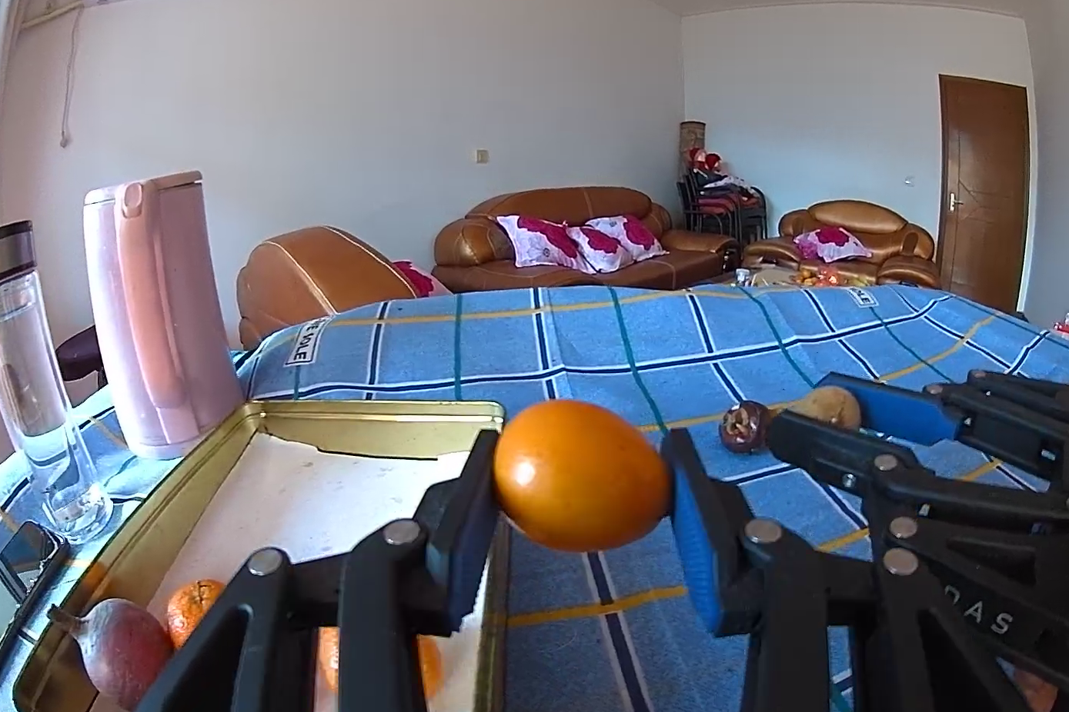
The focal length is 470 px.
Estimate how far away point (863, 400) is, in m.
0.151
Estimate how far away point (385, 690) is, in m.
0.043
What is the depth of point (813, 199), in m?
3.846
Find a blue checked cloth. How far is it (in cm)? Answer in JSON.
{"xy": [624, 698], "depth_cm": 14.1}
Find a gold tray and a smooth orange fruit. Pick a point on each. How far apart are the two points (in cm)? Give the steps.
Gold tray: pixel (389, 427), depth ≈ 28.6 cm
Smooth orange fruit: pixel (581, 479), depth ≈ 9.3 cm
Difference in the image plane ≈ 13.2 cm
Depth difference = 28.6 - 9.3 = 19.3 cm
Straight-line distance = sqrt(difference in the image plane^2 + depth difference^2) = sqrt(13.2^2 + 19.3^2) = 23.4 cm
